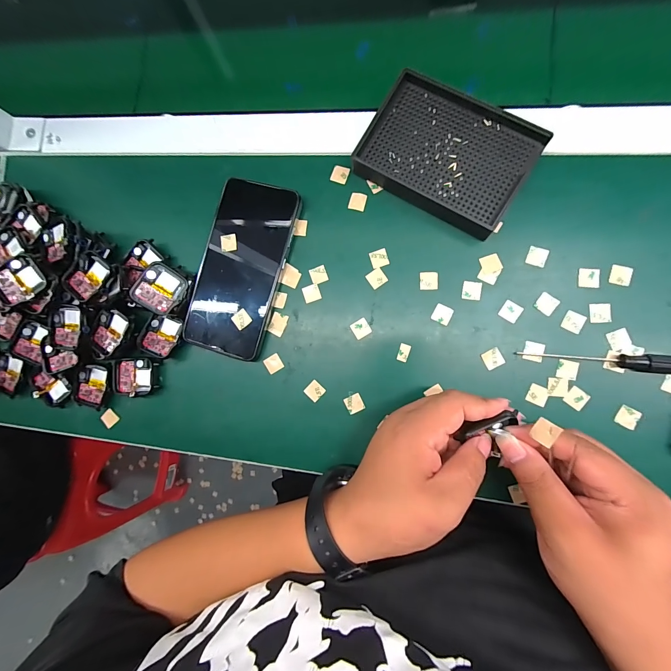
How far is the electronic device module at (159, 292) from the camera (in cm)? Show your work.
Edges: (174, 270), (146, 309)
Real size parallel to the image plane ≈ 4.5 cm
Size in pixels = √((174 − 146)² + (309 − 270)²) = 48 px
Focal length ≈ 310 px
Distance = focal length × real size / size in pixels = 310 × 4.5 / 48 = 29.1 cm
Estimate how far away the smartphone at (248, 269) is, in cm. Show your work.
Edges: (265, 184), (217, 352)
Real size parallel to the image plane ≈ 16.7 cm
Size in pixels = √((265 − 217)² + (352 − 184)²) = 175 px
Distance = focal length × real size / size in pixels = 310 × 16.7 / 175 = 29.6 cm
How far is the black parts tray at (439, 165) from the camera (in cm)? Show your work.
Edges: (375, 113), (518, 188)
Real size parallel to the image plane ≈ 14.1 cm
Size in pixels = √((518 − 375)² + (188 − 113)²) = 161 px
Distance = focal length × real size / size in pixels = 310 × 14.1 / 161 = 27.1 cm
